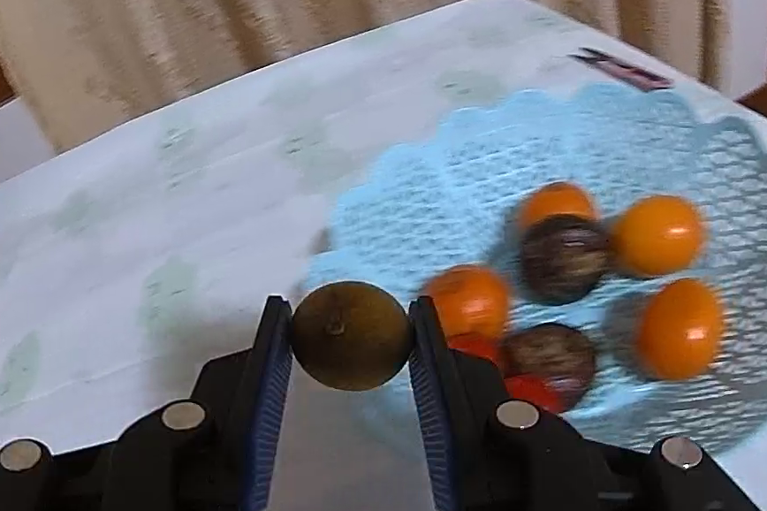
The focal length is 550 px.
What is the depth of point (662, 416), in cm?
15.9
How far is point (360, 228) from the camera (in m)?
0.246
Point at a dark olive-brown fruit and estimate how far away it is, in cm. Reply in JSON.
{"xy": [352, 338], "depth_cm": 11.0}
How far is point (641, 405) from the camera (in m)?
0.173
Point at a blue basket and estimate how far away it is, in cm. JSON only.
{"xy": [749, 165], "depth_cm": 19.6}
